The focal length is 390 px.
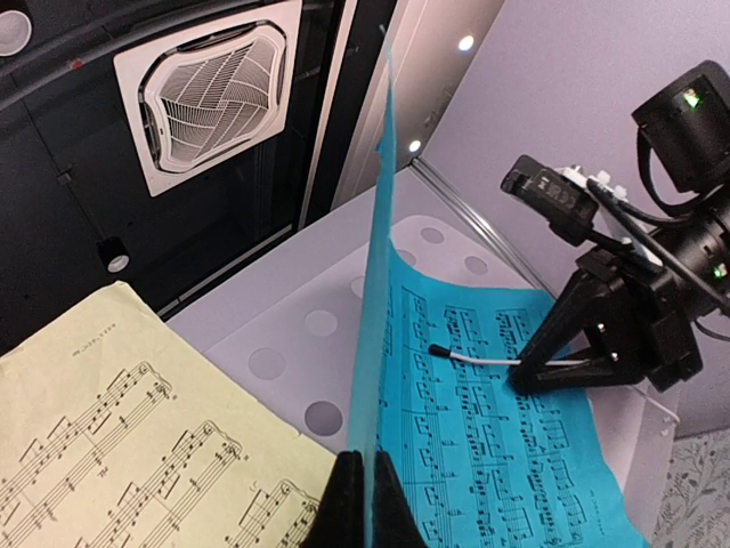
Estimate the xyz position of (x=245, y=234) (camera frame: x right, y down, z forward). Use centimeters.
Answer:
(-108.4, -31.9, 351.5)

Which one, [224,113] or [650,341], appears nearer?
[650,341]

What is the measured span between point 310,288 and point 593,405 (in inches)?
8.39

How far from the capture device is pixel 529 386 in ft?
0.68

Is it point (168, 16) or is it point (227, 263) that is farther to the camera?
point (227, 263)

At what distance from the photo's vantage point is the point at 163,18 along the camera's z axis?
49.02 inches

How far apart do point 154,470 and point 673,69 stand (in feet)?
2.35

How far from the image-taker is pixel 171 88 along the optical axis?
1.45 metres

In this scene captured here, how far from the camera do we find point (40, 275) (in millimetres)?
2160

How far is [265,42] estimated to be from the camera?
163.7 centimetres

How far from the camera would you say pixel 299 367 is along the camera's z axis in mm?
201

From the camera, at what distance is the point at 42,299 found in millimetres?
2284

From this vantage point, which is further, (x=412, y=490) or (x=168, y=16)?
(x=168, y=16)

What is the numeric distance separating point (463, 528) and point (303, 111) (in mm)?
2653

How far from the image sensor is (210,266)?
10.645 feet

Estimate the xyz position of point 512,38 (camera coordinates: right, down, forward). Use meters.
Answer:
(0.264, -0.404, 0.566)

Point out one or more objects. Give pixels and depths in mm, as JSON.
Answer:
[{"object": "pale-yellow music sheet", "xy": [114, 445], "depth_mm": 141}]

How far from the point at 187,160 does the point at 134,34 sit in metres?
0.81
